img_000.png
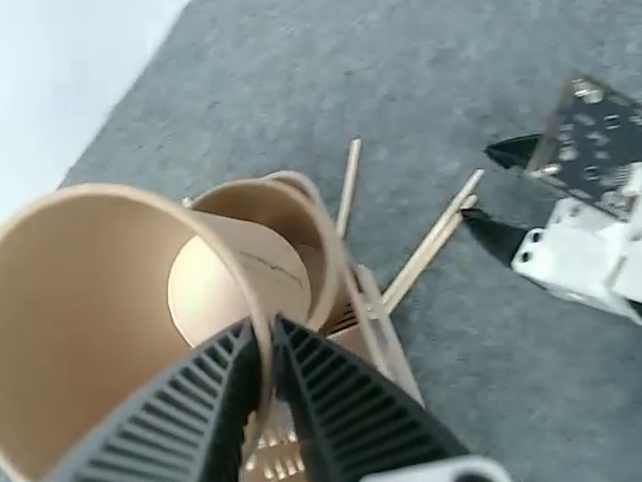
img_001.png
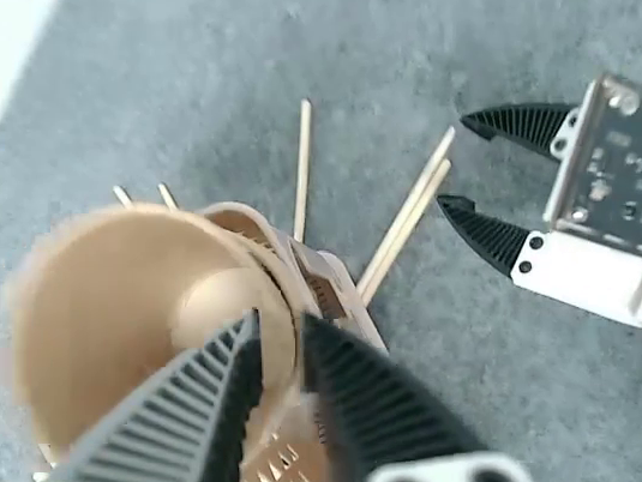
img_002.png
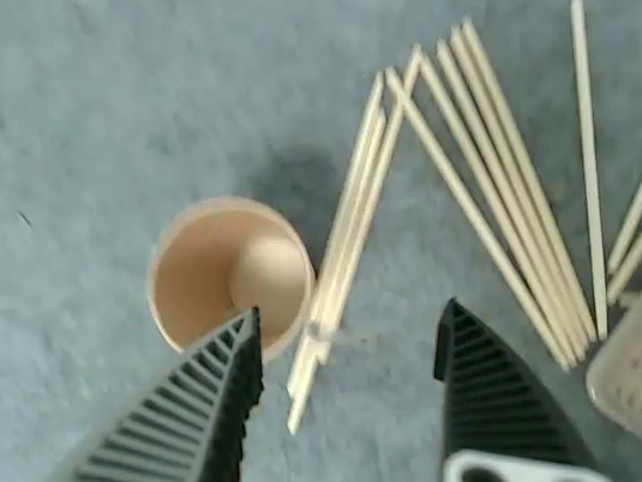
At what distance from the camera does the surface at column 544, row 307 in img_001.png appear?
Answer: Approximately 29.8 centimetres.
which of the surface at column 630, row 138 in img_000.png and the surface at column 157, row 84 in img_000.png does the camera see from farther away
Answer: That would be the surface at column 157, row 84 in img_000.png.
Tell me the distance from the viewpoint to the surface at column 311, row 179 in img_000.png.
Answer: Estimated at 42.4 centimetres.
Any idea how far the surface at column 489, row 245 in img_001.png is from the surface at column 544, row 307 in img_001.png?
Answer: The distance is about 8.0 centimetres.
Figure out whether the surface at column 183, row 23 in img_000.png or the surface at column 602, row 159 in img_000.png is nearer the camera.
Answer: Looks like the surface at column 602, row 159 in img_000.png.
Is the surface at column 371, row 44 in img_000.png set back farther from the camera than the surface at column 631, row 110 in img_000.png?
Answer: Yes
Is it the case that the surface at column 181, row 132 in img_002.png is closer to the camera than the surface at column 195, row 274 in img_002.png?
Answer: No
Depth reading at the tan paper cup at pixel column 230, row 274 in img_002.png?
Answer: It's 31.1 centimetres away.
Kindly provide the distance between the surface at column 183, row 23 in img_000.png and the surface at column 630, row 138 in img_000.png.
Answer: ~41.5 centimetres
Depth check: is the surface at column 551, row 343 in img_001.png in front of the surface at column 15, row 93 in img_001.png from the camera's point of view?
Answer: Yes
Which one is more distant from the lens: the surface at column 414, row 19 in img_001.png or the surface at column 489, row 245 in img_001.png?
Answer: Probably the surface at column 414, row 19 in img_001.png.
